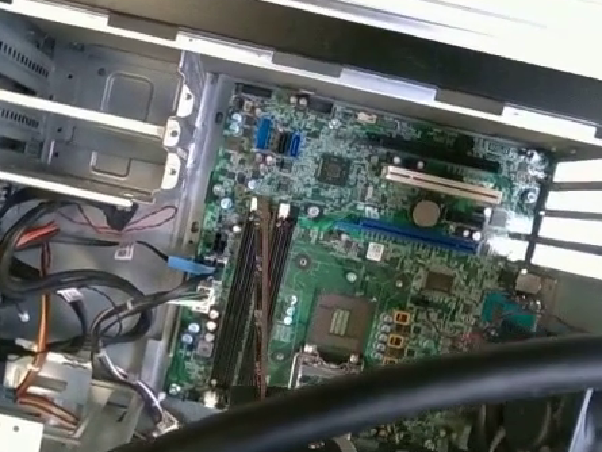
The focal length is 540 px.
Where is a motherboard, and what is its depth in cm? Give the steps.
Pixel: (359, 228)
Edge pixels: (200, 236), (536, 309)
Apparent size = sqrt((536 - 200)^2 + (309 - 236)^2) = 344 px
True size: about 24.8 cm
Distance from the camera = focal length * true size / apparent size = 540 * 24.8 / 344 = 38.9 cm
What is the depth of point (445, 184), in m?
0.384
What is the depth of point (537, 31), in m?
0.395
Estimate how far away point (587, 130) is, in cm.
24.3
